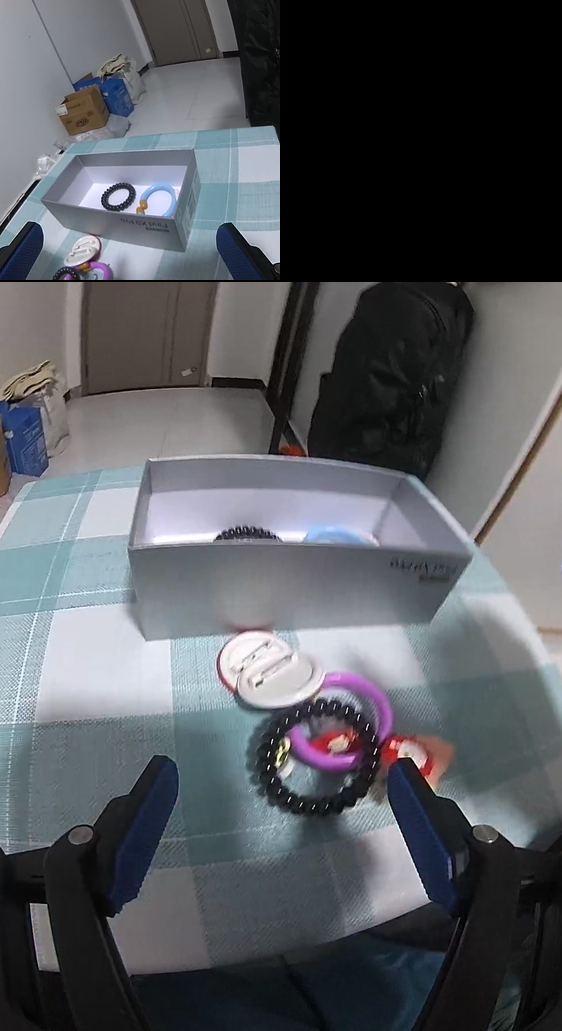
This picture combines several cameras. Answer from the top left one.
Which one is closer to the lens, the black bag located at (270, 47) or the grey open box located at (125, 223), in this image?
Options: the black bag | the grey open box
the grey open box

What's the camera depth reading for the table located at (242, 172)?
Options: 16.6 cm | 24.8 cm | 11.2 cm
24.8 cm

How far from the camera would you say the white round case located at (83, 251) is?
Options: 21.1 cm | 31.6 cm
21.1 cm

